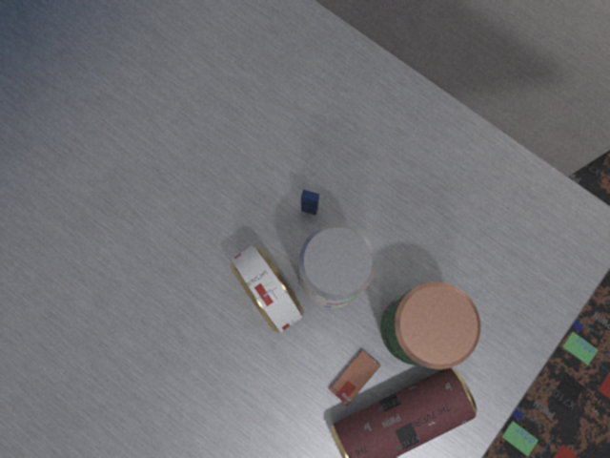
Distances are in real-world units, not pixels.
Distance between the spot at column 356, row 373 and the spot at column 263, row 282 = 145 mm
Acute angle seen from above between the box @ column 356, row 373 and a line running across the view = 48 deg
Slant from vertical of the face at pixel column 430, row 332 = 90 deg
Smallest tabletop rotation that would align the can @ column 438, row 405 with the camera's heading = 64 deg
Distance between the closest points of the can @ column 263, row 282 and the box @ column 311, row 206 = 60 mm
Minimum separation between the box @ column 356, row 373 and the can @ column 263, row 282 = 71 mm
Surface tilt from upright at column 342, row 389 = 90 deg
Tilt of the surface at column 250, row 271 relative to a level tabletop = 25 deg
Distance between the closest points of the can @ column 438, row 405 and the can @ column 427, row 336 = 8 mm
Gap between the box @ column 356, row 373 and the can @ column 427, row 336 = 16 mm
